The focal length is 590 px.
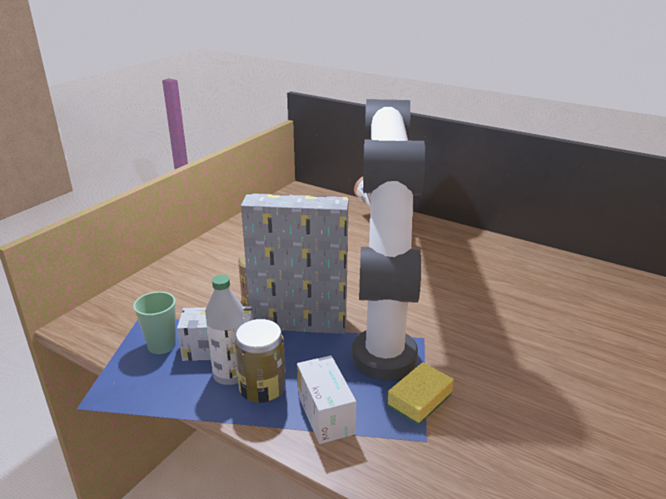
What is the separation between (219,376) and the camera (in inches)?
42.34

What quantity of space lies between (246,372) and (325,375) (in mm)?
135

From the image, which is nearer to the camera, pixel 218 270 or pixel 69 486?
pixel 218 270

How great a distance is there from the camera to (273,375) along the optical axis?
1014 millimetres

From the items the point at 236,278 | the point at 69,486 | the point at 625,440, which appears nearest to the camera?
the point at 625,440

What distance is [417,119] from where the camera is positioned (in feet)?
5.180

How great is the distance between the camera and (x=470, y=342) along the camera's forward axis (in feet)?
3.909

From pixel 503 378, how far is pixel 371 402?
25.6 centimetres

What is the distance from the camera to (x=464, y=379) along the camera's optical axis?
109.6 cm

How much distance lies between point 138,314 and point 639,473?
88.7 cm

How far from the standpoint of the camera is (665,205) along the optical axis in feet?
4.398

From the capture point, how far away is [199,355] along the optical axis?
1.133 metres

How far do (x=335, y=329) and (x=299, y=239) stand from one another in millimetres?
219

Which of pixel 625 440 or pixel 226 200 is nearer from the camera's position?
pixel 625 440

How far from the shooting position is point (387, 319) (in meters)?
1.049

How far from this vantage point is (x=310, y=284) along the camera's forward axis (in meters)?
1.159

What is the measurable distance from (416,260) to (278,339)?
0.269m

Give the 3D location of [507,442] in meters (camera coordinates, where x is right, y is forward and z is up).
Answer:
(0.285, 0.966, -0.316)

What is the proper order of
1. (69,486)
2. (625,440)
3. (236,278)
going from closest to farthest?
(625,440), (236,278), (69,486)

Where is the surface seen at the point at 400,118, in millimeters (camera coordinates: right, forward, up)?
(152, 1321, 293)

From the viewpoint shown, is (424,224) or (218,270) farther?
(424,224)

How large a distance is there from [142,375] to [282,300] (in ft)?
0.976

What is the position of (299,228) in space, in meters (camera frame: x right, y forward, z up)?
(-0.063, 1.098, 0.039)
